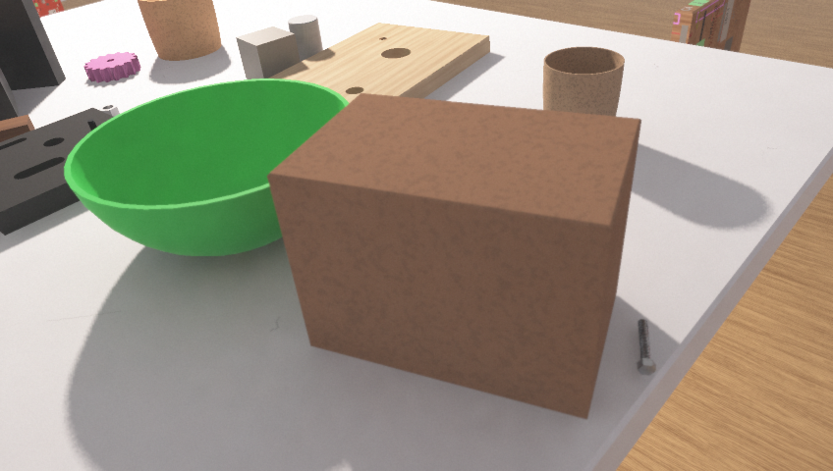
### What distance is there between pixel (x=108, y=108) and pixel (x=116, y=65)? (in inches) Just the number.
3.4

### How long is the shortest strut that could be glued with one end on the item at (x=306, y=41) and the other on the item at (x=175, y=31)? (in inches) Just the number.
4.0

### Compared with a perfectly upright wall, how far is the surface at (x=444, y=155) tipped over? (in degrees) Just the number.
90

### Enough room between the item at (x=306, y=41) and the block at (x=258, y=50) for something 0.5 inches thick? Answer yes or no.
no

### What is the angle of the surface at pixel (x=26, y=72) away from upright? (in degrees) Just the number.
0

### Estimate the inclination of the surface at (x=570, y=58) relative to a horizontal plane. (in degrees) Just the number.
90

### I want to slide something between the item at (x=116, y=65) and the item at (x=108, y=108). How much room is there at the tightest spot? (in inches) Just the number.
3.1

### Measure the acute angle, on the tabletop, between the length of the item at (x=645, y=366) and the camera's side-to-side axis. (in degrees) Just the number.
77

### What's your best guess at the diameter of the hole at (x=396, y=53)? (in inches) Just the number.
1.0

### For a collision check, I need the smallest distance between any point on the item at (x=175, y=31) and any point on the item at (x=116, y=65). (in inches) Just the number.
0.8

